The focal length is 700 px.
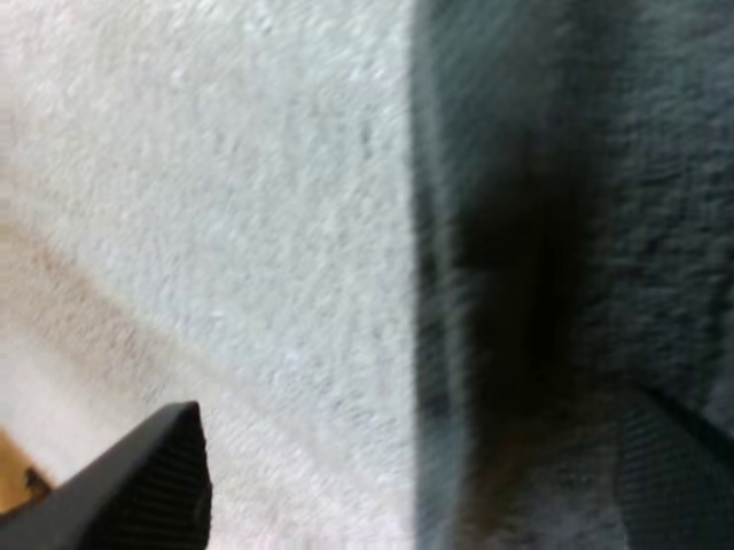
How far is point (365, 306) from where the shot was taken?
0.573ft

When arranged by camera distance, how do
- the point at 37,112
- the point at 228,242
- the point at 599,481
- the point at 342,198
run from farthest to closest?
the point at 37,112
the point at 228,242
the point at 342,198
the point at 599,481

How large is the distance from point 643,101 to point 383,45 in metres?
0.056

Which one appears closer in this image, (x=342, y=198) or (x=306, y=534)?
(x=342, y=198)

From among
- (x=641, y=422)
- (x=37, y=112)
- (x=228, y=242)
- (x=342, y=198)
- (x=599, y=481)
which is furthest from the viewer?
(x=37, y=112)

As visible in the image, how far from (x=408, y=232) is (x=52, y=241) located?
18.9 cm

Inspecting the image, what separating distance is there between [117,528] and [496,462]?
0.326 feet

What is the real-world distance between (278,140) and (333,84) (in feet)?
0.083

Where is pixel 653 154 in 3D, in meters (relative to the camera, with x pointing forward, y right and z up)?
(0.115, 0.045, 0.022)

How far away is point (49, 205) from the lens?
0.278 metres

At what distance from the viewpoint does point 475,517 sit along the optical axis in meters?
0.169

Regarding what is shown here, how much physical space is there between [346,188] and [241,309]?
0.064 metres

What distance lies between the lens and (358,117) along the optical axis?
15.7cm

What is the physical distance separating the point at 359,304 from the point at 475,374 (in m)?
0.038

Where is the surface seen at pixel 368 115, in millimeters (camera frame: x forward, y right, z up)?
(155, -2, 38)

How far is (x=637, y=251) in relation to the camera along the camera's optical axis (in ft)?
0.398

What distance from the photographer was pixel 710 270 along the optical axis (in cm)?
11.4

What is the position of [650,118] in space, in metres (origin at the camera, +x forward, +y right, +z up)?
(0.114, 0.045, 0.027)

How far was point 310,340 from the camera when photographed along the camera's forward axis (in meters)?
0.194

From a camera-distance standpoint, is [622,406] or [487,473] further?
[487,473]

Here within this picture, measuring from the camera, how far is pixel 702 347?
0.389 ft

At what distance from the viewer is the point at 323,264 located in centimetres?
18.0

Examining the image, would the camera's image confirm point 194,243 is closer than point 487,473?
No
